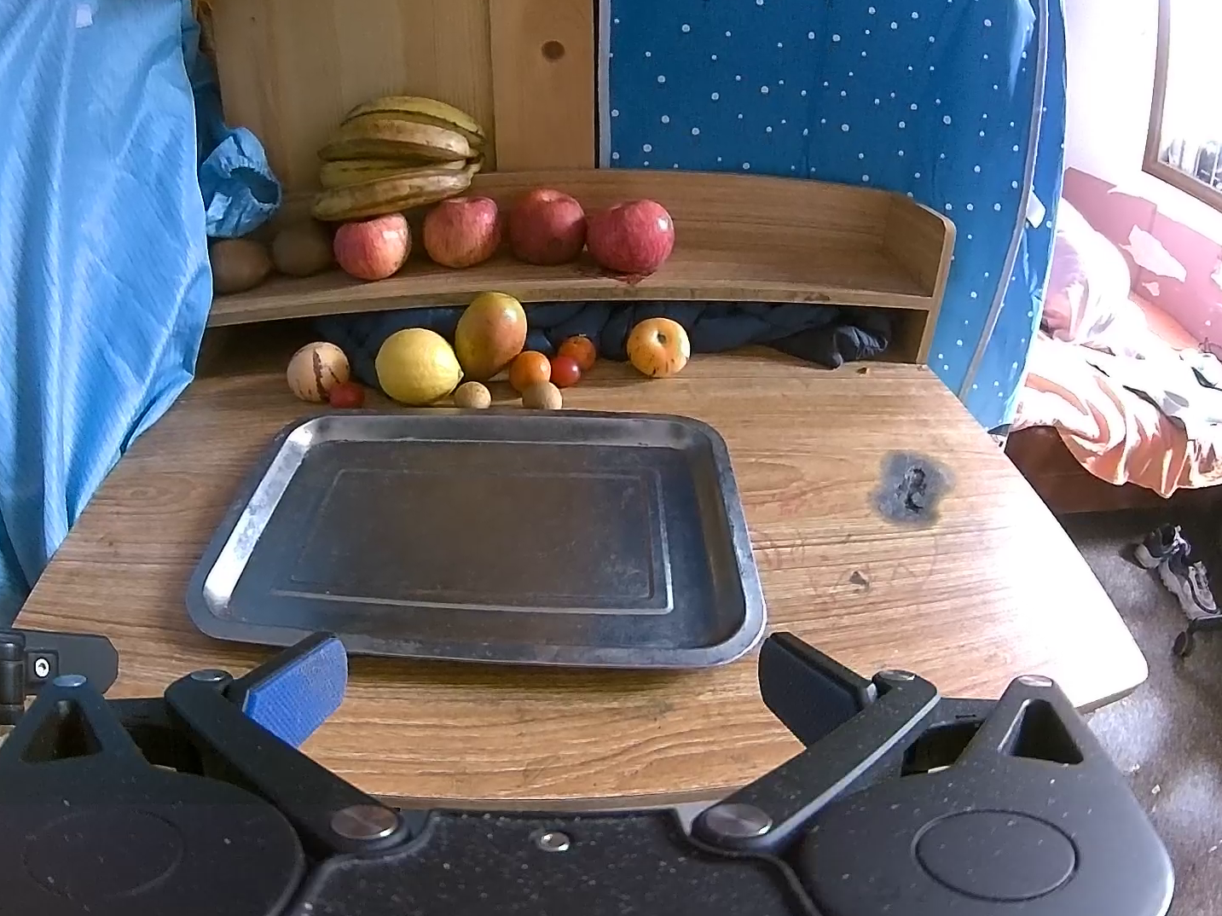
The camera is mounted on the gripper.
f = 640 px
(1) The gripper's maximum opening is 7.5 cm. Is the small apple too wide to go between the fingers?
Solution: No.
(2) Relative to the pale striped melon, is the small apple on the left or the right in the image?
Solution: Right.
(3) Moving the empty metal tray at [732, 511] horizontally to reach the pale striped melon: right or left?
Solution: Left.
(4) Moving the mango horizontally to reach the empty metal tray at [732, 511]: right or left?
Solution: Right.
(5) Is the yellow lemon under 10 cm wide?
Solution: Yes.
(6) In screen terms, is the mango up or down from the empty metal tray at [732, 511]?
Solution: Up.
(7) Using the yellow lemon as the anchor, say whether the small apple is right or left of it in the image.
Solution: Right.
